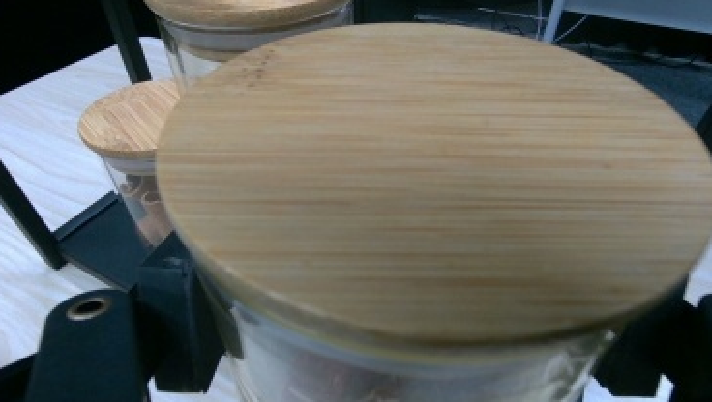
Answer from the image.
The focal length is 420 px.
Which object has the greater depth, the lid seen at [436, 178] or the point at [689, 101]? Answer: the point at [689, 101]
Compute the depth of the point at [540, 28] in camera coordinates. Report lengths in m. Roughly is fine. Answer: approx. 1.83 m
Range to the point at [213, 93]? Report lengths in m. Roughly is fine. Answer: approx. 0.08 m
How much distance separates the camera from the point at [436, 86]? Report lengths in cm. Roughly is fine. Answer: approx. 8 cm
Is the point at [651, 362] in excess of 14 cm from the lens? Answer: no
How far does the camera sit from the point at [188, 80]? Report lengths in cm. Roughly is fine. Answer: approx. 14 cm
